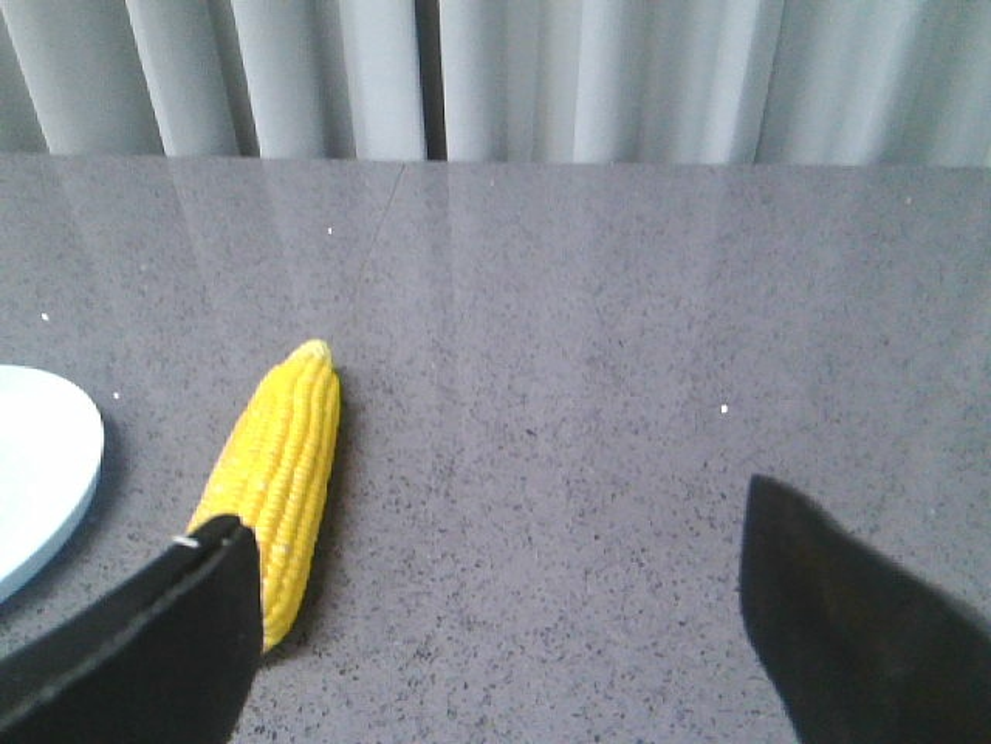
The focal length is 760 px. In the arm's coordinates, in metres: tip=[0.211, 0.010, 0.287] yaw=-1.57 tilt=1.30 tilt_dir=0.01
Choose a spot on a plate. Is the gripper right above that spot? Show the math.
Plate: pixel (44, 479)
Spot straight below the gripper: below the image
Error right in the image ≈ -0.226 m
Error up in the image ≈ 0.186 m
Image right, in the arm's axes = (cos(yaw), sin(yaw)) = (cos(-1.57), sin(-1.57)) = (0.001, -1.000)
Image up, in the arm's axes = (-sin(yaw), cos(yaw)) = (1.000, 0.001)
Move = error right × image right + error up × image up = -0.226 × (0.001, -1.000) + 0.186 × (1.000, 0.001) = (0.186, 0.226) m
Goal = tip + move = (0.211, 0.010) + (0.186, 0.226) = (0.397, 0.236) m
Distance to move = √(0.186² + 0.226²) = 0.293 m
Lined up (within 0.02 m)? 0.293 ≥ 0.02, so no
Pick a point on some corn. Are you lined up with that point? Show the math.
Corn: pixel (279, 476)
Spot straight below the gripper: below the image
Error right in the image ≈ -0.098 m
Error up in the image ≈ 0.151 m
Image right, in the arm's axes = (cos(yaw), sin(yaw)) = (cos(-1.57), sin(-1.57)) = (0.001, -1.000)
Image up, in the arm's axes = (-sin(yaw), cos(yaw)) = (1.000, 0.001)
Move = error right × image right + error up × image up = -0.098 × (0.001, -1.000) + 0.151 × (1.000, 0.001) = (0.151, 0.098) m
Goal = tip + move = (0.211, 0.010) + (0.151, 0.098) = (0.362, 0.108) m
Distance to move = √(0.151² + 0.098²) = 0.180 m
Lined up (within 0.02 m)? 0.180 ≥ 0.02, so no
